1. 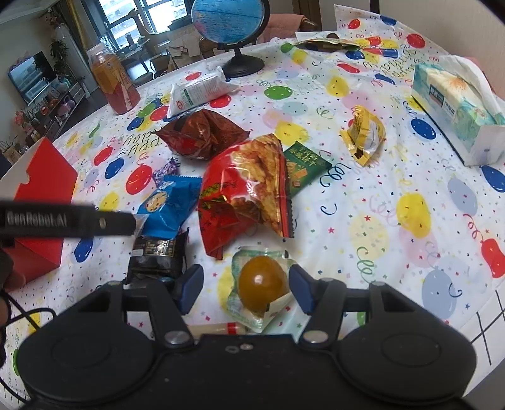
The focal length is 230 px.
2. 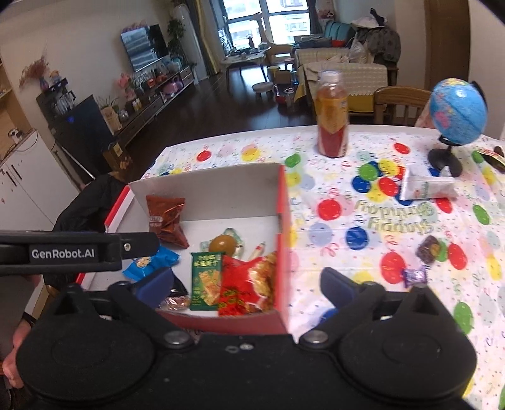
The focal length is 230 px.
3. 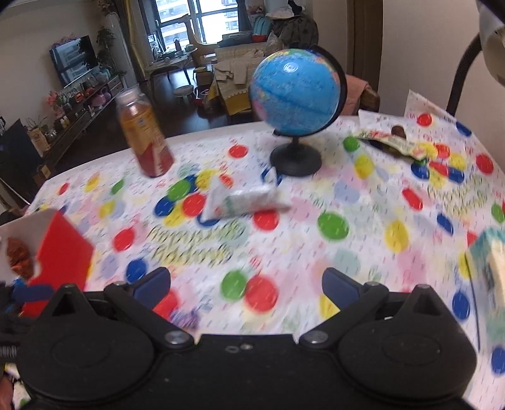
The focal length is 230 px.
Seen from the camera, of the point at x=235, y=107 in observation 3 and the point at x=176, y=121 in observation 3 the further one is the point at x=176, y=121 in observation 3.
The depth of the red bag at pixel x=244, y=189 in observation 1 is 175 millimetres.
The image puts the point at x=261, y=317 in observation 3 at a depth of 256 millimetres.
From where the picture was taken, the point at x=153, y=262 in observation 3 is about 325 millimetres away.
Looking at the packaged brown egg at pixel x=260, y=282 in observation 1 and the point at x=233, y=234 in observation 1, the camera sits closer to the packaged brown egg at pixel x=260, y=282 in observation 1.
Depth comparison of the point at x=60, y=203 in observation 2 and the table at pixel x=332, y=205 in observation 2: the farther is the point at x=60, y=203 in observation 2.
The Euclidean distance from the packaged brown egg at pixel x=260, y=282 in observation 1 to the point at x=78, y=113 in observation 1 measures 4263 millimetres.
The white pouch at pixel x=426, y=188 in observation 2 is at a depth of 331 millimetres.
